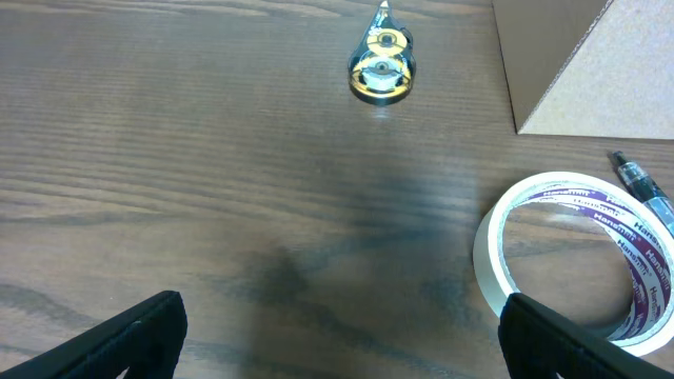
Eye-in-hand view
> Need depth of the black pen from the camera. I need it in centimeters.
19.3 cm.
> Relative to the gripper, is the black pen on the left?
No.
